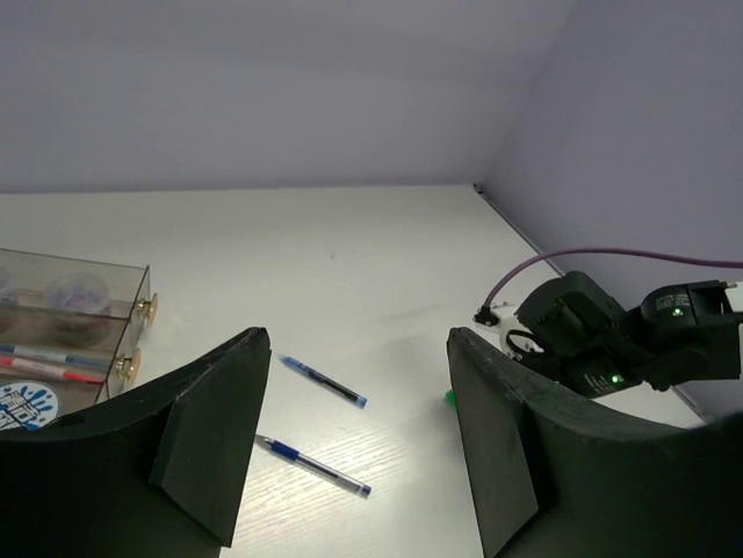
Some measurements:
Question: how far till the fingertips are even with the blue pen at (344, 481)
Round it. Say it as you would aloud.
Answer: Six centimetres

Question: Is the pink pen at (55, 372) rightward of where the gripper currently is?
Answer: Nope

Question: Would the pink pen at (55, 372) remain out ahead of the end effector after it moves 5.7 centimetres forward?
Answer: Yep

Question: Test item: indicate whether the blue pen at (344, 481) is located left or right of the gripper.
Answer: Left

